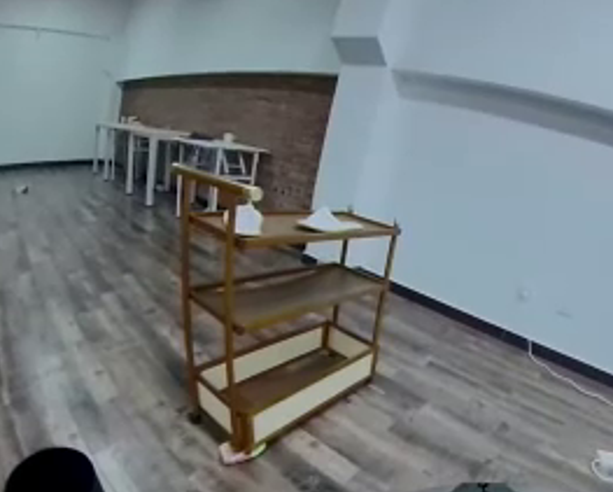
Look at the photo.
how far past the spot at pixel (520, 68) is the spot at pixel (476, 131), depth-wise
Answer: 0.35 metres
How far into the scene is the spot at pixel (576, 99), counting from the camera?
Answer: 1.42 metres
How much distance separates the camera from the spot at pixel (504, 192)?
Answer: 1.86 metres
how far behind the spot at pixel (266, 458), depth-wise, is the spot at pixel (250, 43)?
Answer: 2.39 metres
